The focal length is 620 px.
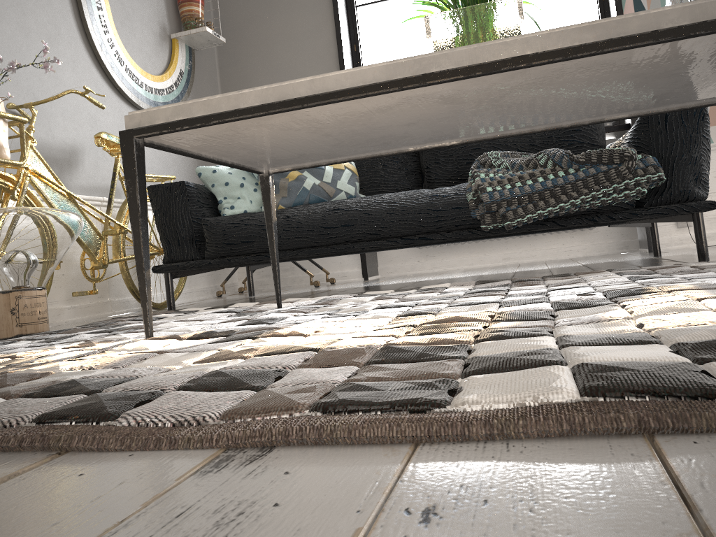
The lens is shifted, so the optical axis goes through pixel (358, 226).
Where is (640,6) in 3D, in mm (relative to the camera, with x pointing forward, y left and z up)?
(3786, -1731, 1344)

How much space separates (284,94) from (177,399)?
75cm

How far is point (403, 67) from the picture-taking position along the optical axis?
3.80 feet

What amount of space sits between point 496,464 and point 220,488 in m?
0.18

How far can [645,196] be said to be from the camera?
85.2 inches

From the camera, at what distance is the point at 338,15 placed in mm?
4280

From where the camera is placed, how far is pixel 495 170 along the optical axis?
2.48 m

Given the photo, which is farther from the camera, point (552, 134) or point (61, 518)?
point (552, 134)

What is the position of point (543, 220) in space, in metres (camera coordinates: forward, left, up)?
(2.31, -0.69, 0.02)

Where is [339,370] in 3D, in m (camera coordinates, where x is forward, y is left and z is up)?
(0.69, 0.02, -0.16)

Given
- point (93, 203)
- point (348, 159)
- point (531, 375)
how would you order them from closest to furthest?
point (531, 375), point (348, 159), point (93, 203)

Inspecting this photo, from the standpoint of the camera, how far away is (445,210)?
236cm

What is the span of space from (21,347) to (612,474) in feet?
4.95

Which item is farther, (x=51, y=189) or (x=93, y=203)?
(x=93, y=203)

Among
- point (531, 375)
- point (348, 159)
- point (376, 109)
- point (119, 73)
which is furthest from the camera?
point (119, 73)

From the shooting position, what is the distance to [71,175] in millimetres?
2964

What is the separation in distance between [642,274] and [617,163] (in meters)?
0.60

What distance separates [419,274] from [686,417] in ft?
12.4

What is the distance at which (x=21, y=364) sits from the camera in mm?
1069

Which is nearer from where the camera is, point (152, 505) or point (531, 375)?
point (152, 505)

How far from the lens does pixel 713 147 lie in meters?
3.64

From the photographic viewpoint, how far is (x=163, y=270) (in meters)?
2.72

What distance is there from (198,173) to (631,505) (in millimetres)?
2738
